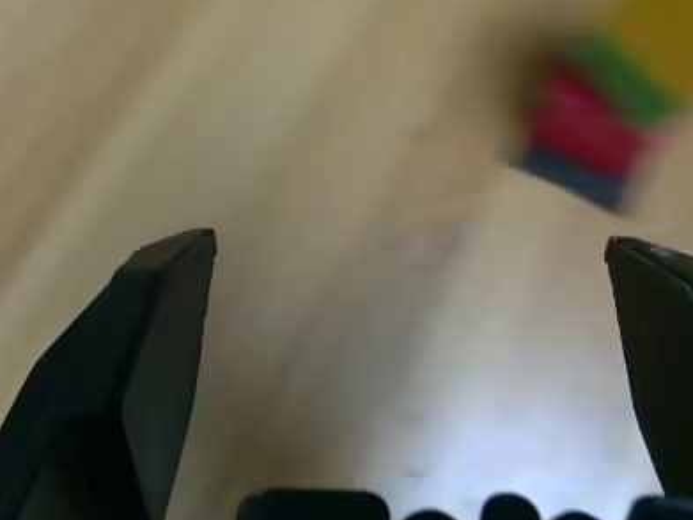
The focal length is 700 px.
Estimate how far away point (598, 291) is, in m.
0.250
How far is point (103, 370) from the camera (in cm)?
7.9
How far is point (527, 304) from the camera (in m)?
0.248
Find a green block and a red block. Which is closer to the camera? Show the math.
Green block: pixel (621, 80), depth ≈ 20.9 cm
Red block: pixel (576, 125), depth ≈ 23.8 cm
Depths: 20.9 < 23.8
Closer: green block
